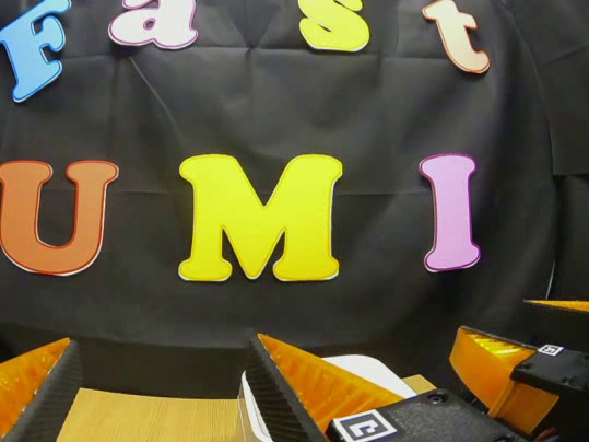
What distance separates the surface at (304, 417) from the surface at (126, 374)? 78.8 cm
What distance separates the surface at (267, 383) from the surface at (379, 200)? 74.5 cm
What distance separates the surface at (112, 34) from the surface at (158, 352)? 92.9 cm
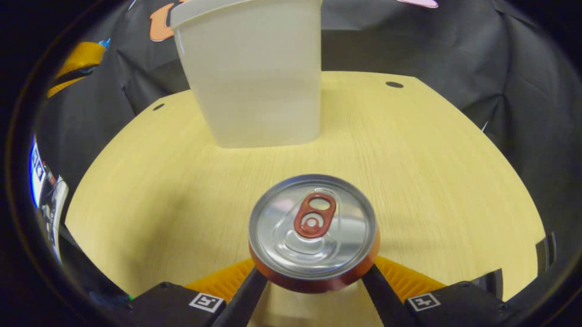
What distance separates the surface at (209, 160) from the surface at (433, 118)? 43.4 cm
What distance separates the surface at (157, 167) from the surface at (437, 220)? 44.4 cm
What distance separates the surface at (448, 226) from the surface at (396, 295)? 14.3 cm
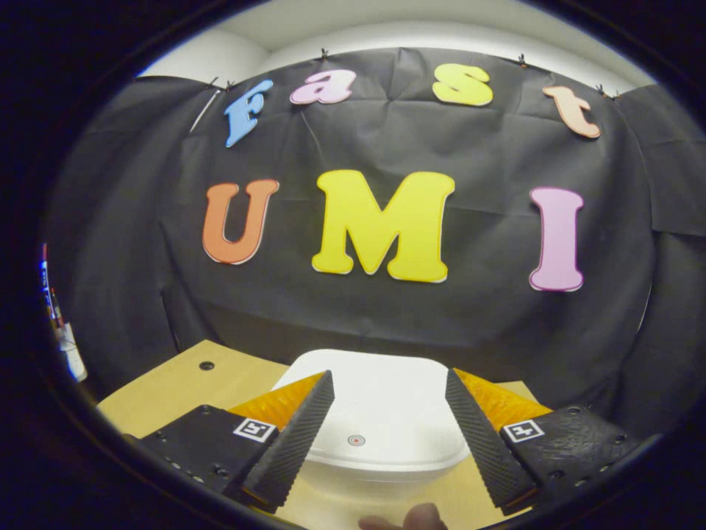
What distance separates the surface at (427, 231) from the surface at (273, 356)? 60.3 cm
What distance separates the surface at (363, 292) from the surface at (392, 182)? 31.1 cm
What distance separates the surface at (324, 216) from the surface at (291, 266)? 17.0 cm
